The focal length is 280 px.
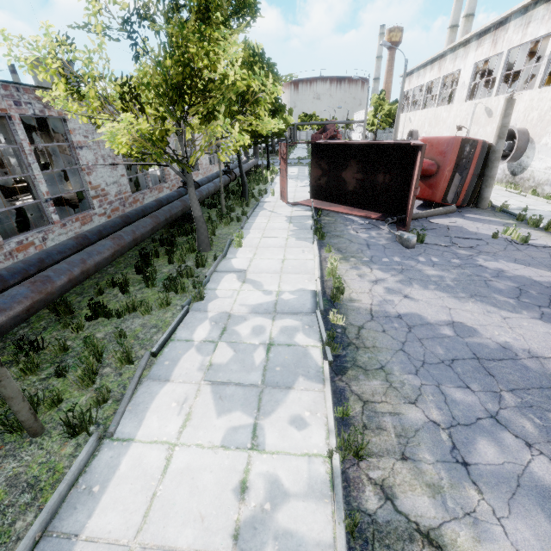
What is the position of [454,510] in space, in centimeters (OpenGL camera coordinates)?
(189, -249, -292)

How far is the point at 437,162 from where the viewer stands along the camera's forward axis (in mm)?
12430

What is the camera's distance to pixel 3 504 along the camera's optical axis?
122 inches

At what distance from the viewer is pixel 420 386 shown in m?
4.32

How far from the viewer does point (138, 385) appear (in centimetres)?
451

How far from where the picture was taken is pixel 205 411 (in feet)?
13.3

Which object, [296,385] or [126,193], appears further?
[126,193]

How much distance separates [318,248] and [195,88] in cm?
573

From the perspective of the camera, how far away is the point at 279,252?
30.5 feet

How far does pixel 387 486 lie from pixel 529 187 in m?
20.3

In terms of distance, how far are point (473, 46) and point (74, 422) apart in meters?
32.9

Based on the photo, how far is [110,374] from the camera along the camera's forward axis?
4.74 metres

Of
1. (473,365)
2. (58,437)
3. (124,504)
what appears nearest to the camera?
(124,504)

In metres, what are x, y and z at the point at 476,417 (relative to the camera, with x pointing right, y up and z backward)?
(2.81, -1.98, -3.85)

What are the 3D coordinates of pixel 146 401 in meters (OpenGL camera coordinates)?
(-1.97, -1.93, -4.23)

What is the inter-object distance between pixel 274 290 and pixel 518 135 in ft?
62.8

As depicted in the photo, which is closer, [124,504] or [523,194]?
[124,504]

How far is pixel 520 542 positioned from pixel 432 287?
513 centimetres

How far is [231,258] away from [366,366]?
18.2 ft

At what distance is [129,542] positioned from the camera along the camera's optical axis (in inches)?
109

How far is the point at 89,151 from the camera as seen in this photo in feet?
34.3

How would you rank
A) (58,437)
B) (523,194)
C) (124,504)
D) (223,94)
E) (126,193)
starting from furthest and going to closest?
(523,194) → (126,193) → (223,94) → (58,437) → (124,504)

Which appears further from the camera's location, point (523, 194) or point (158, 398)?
point (523, 194)
